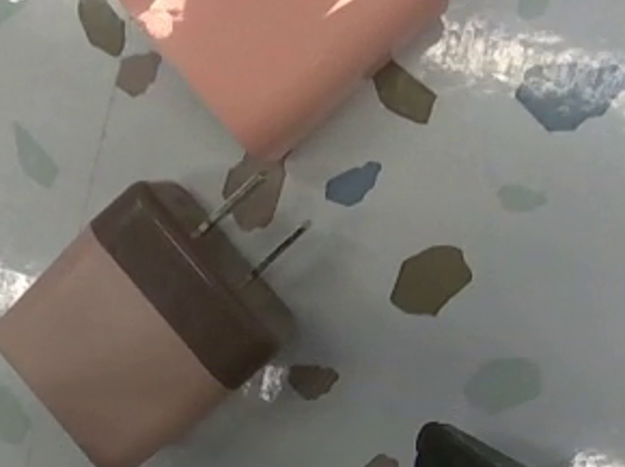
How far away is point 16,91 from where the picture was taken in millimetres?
180

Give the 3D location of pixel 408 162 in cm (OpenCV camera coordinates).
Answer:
(1.8, -1.3, 17.1)

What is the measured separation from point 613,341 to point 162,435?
0.09m

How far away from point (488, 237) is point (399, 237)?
1.6cm

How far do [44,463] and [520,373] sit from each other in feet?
0.34

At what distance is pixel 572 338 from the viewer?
0.17m

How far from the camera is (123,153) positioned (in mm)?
178

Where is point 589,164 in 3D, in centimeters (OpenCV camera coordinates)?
(5.0, -1.2, 16.7)

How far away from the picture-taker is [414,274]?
6.75 inches

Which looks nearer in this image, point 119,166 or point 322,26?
point 322,26

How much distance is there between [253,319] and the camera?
0.15 meters

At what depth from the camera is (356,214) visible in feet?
0.57

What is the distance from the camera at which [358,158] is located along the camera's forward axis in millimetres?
172

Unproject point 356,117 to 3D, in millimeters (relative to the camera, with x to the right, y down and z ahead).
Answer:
(8, -22, 172)

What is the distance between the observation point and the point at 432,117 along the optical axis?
0.558ft

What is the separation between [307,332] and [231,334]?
31 mm

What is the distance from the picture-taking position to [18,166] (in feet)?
0.59

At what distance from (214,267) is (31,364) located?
4.1 cm

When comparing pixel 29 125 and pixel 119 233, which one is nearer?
pixel 119 233

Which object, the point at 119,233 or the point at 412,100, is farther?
the point at 412,100

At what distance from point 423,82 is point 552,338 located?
5.5 centimetres
